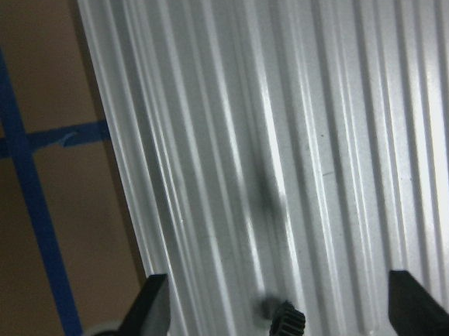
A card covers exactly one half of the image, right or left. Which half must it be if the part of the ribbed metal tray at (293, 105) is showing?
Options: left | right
left
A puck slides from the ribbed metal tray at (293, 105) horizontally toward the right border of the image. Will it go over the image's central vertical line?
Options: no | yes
no
